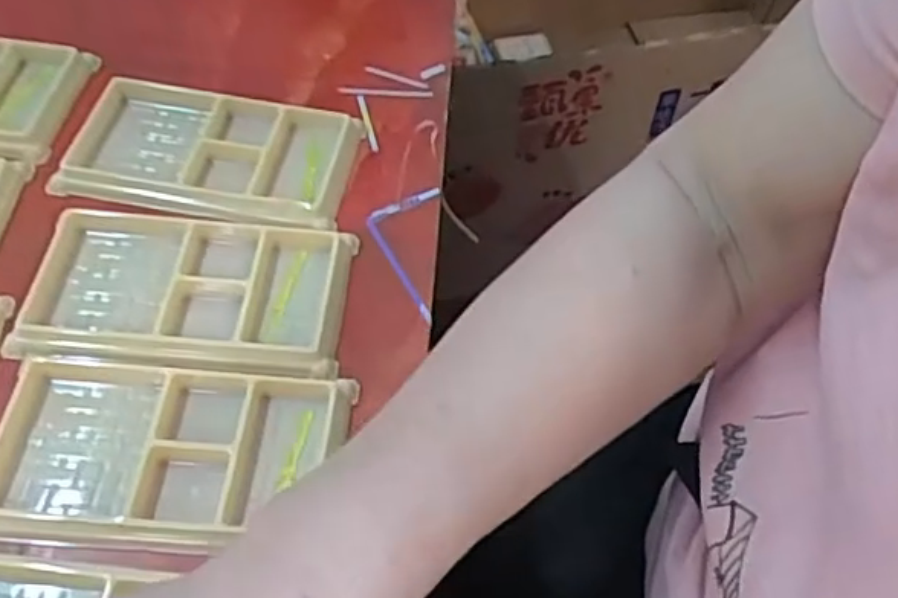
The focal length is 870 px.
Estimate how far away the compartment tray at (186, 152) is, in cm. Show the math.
Opposite edges: (76, 134), (349, 176)
Real size ~ 14.0 cm
Size in the image = sqrt((349 - 76)**2 + (176 - 134)**2) = 276 px
Depth = focal length * real size / size in the image = 870 * 14.0 / 276 = 44.1 cm
